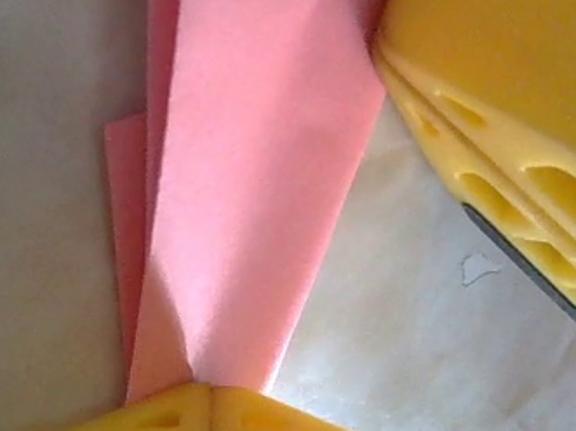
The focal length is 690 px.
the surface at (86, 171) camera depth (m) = 0.068
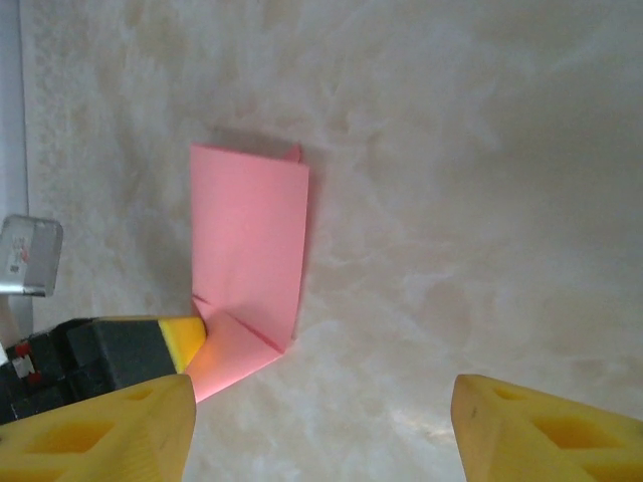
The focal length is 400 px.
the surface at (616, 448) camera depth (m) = 0.061
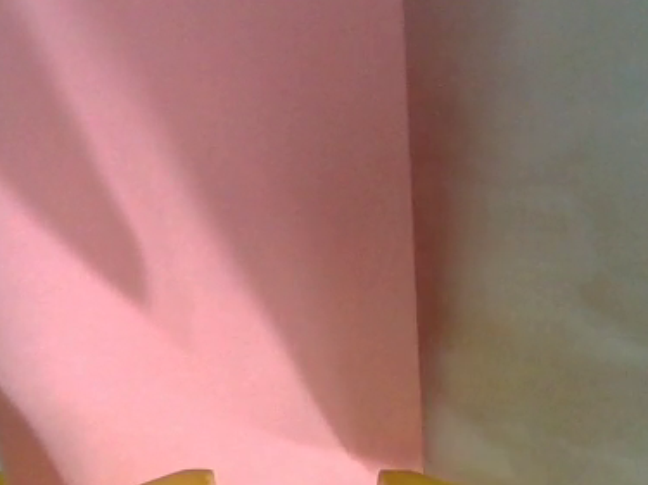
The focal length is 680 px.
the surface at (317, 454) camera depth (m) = 0.106
